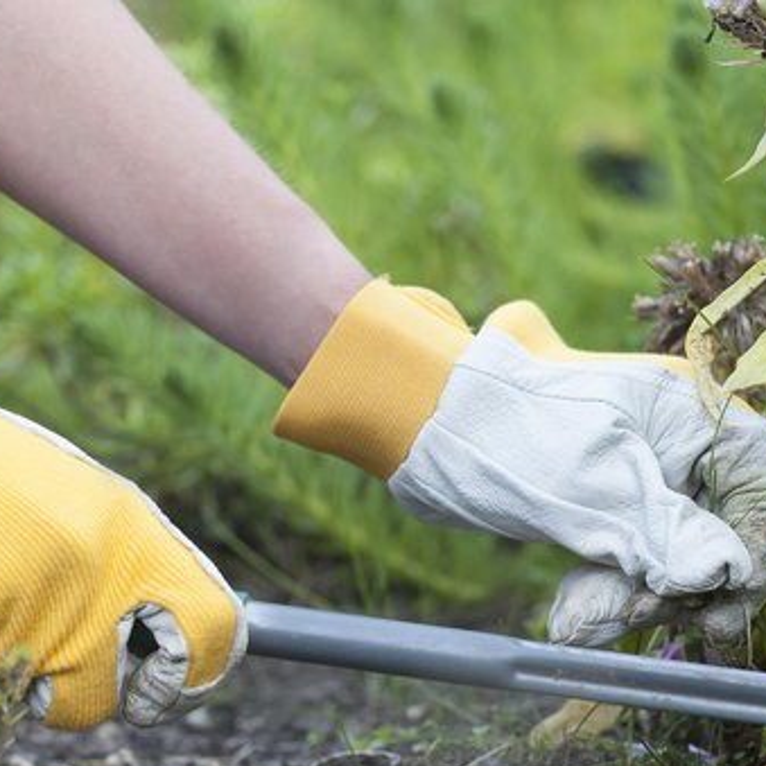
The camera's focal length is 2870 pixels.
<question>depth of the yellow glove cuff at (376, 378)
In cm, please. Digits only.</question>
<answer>109.1</answer>
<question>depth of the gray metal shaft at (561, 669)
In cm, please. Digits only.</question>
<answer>101.4</answer>
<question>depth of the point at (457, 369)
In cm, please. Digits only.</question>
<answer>108.2</answer>
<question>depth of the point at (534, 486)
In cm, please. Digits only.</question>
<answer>107.3</answer>
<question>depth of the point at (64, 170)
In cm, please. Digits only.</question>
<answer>112.2</answer>
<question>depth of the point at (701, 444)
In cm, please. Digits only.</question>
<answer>106.4</answer>
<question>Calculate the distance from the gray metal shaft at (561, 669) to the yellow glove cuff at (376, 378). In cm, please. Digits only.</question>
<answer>14.7</answer>
